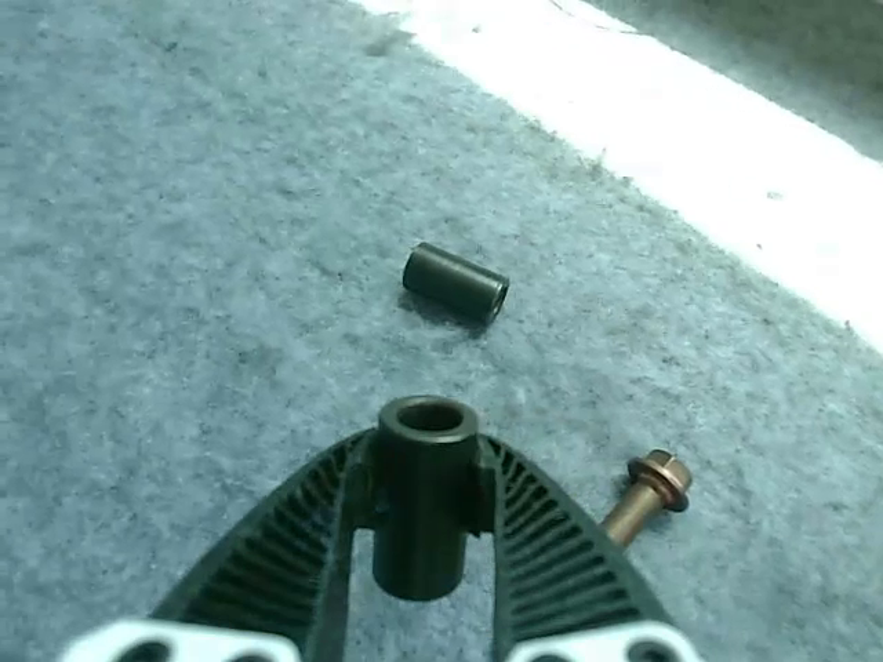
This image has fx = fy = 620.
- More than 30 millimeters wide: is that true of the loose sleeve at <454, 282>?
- No.
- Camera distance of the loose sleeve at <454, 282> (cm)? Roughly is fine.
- 21 centimeters.
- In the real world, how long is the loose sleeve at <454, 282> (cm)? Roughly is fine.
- 4 centimeters.
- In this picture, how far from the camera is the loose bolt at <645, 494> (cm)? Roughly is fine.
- 18 centimeters.
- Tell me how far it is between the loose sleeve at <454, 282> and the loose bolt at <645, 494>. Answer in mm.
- 91 millimeters.
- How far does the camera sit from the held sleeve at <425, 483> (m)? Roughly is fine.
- 0.12 meters.
